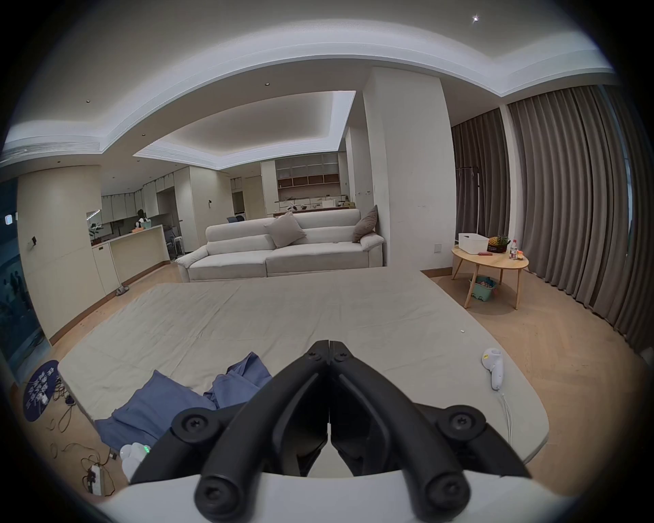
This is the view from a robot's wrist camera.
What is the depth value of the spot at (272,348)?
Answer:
It's about 0.58 m away.
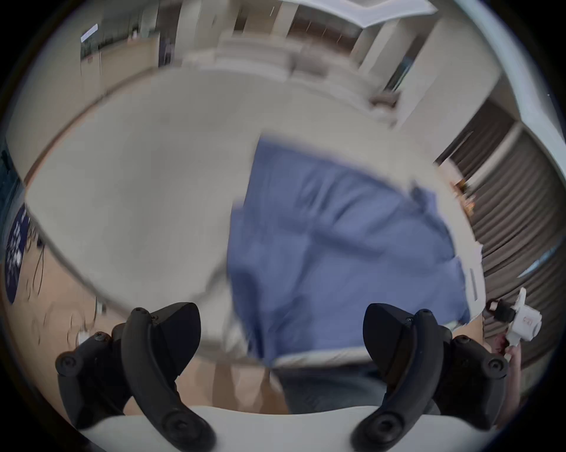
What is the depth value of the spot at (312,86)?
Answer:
It's about 1.38 m away.
